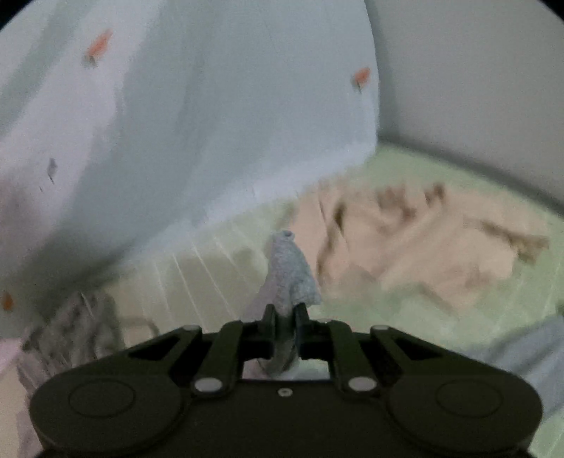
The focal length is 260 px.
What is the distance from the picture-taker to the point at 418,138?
0.533 metres

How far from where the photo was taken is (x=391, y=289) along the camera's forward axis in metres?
0.246

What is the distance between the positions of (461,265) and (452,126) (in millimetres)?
375

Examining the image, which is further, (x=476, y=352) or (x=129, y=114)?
(x=129, y=114)

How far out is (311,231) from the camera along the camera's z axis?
309 mm

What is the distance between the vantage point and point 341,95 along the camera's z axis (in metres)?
0.458

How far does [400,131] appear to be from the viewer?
22.25 inches

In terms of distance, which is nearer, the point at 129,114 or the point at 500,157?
the point at 129,114

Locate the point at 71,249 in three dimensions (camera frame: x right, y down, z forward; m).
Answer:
(-0.358, 0.011, 0.323)

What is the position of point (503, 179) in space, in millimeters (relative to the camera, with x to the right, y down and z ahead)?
(438, -128, 385)

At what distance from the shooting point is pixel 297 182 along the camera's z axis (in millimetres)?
512

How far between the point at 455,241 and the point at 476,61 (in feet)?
1.262

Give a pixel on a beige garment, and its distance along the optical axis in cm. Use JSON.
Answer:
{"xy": [423, 246], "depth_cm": 25.0}

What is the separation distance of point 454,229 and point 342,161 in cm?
33.2

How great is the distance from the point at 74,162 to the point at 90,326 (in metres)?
0.249

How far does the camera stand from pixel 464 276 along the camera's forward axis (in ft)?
0.772

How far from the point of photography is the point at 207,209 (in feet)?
1.513

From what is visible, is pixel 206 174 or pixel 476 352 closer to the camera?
pixel 476 352
